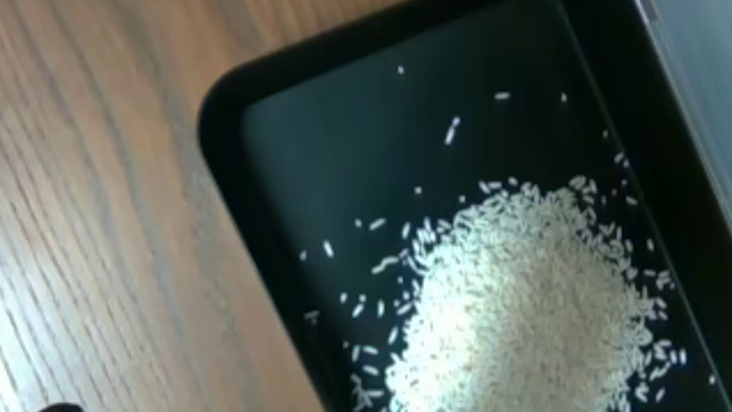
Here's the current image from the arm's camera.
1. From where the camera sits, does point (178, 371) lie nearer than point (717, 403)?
yes
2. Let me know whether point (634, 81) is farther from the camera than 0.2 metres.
yes
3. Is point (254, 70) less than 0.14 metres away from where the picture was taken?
no
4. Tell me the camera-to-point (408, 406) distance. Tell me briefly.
I'd say 0.32 metres.
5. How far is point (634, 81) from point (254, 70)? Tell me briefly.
It's about 0.16 metres.
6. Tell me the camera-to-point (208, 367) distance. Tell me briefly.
That's 0.30 metres.
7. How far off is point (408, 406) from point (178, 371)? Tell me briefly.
They're about 0.10 metres apart.
